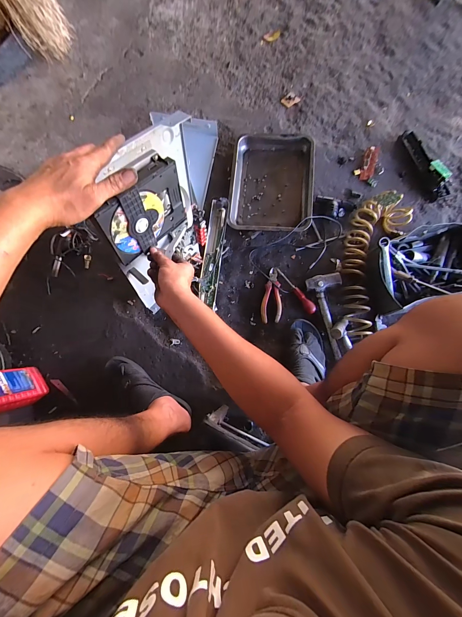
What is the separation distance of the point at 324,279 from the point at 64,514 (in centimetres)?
72.4

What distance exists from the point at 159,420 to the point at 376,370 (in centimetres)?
44.4

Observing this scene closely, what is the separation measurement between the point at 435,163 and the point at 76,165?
1.033 metres

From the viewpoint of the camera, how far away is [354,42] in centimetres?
93.6

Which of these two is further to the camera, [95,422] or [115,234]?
[115,234]

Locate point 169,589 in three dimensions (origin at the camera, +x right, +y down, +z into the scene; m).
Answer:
(-0.048, 0.218, 0.191)

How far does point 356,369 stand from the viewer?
344mm

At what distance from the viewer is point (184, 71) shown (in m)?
0.925

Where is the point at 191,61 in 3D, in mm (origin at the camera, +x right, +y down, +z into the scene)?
(-149, -936, 932)

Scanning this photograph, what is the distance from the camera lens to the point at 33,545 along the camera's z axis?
0.702ft

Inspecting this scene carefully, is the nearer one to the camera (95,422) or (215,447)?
(95,422)

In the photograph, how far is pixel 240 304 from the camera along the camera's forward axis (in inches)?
30.59

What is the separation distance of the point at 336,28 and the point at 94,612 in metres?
1.636

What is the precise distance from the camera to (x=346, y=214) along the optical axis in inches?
32.21

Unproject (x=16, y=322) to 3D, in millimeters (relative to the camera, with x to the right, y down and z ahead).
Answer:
(-672, 45, 770)

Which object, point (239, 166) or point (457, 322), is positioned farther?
point (239, 166)

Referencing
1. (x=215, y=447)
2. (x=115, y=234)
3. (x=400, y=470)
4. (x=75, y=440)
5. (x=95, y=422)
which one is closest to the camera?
(x=400, y=470)

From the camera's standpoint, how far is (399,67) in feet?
2.958

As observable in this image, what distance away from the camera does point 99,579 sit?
0.241 metres

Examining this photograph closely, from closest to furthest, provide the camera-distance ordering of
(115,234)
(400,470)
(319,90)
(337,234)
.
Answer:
1. (400,470)
2. (115,234)
3. (337,234)
4. (319,90)

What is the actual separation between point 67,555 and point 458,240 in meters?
1.044

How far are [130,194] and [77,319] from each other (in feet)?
1.734

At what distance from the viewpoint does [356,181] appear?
838 mm
